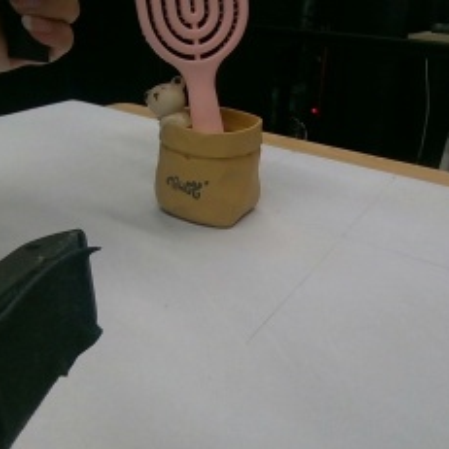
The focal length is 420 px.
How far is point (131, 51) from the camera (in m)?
1.440
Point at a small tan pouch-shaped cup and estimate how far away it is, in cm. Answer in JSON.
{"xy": [207, 179], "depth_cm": 30.7}
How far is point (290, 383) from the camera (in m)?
0.201
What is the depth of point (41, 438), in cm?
17.2
